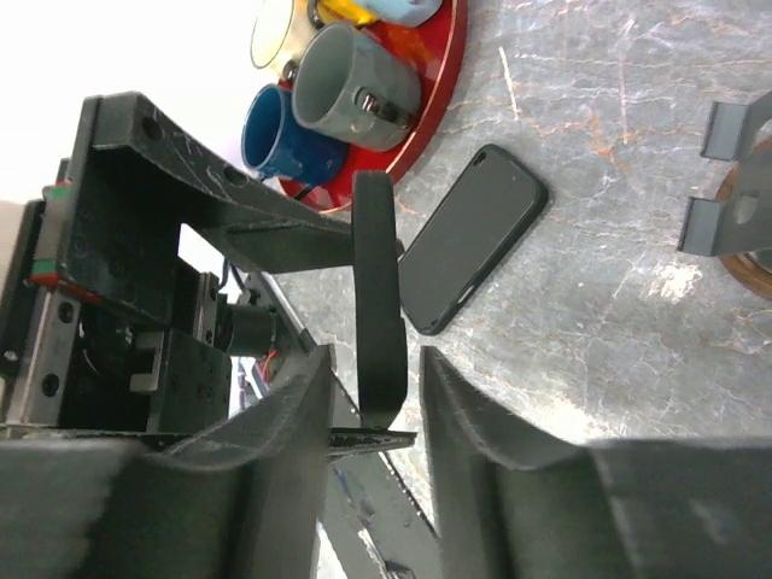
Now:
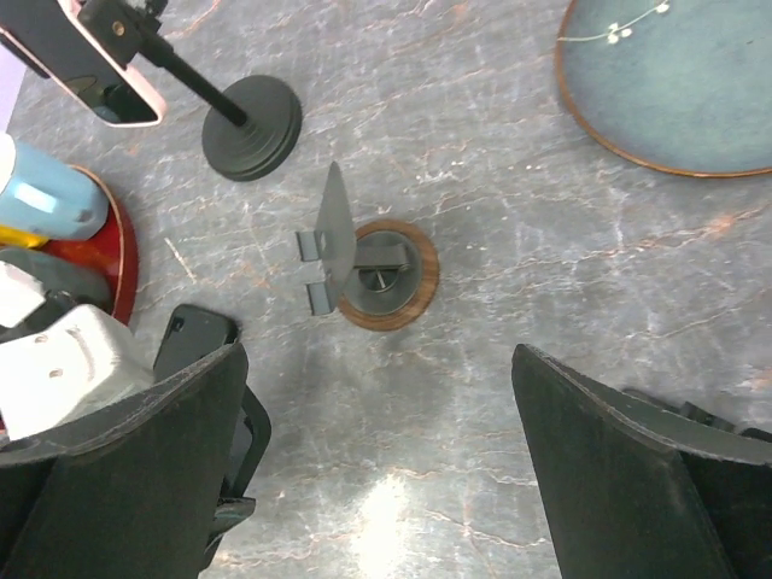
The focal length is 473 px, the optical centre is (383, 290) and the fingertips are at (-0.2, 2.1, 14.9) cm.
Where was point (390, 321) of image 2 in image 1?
out of view
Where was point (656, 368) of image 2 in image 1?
out of view
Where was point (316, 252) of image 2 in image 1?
[733, 148]
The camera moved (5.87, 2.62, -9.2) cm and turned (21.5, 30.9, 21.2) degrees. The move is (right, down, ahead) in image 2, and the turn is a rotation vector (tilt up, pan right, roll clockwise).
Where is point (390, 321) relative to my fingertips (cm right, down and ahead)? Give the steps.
Same point in image 1: out of view, so can't triangulate
Depth ≈ 37.2 cm
Right of the camera = (x - centre x) · depth / focal length = (390 - 383) · 37.2 / 473 = 0.6 cm
Down from the camera = (y - centre y) · depth / focal length = (321 - 290) · 37.2 / 473 = 2.4 cm
Offset = (right, down, depth) - fingertips = (0.6, 2.4, 37.2) - (-0.2, 2.1, 14.9) = (0.8, 0.3, 22.3) cm
Is that point where the fingertips would close? no
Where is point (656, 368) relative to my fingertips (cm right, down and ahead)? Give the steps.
Same point in image 1: out of view, so can't triangulate
Depth ≈ 30.6 cm
Right of the camera ≈ 17.9 cm
Down from the camera ≈ 5.1 cm
Offset = (right, down, depth) - fingertips = (17.9, 5.1, 30.6) - (-0.2, 2.1, 14.9) = (18.1, 3.0, 15.7) cm
Is that point where the fingertips would close? no
